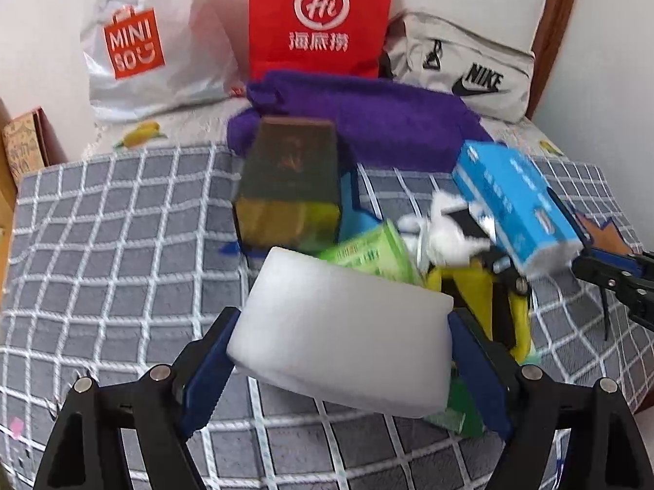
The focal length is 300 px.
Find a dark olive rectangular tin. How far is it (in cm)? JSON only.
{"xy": [292, 185], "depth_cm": 21.3}
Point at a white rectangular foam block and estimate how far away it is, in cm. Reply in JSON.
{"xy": [346, 332], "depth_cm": 9.9}
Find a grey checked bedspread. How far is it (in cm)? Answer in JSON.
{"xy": [117, 253], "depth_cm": 21.5}
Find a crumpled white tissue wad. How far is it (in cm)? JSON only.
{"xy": [448, 234], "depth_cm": 20.2}
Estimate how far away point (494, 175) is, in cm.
28.0
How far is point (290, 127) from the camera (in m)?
0.265
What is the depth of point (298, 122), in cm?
27.4
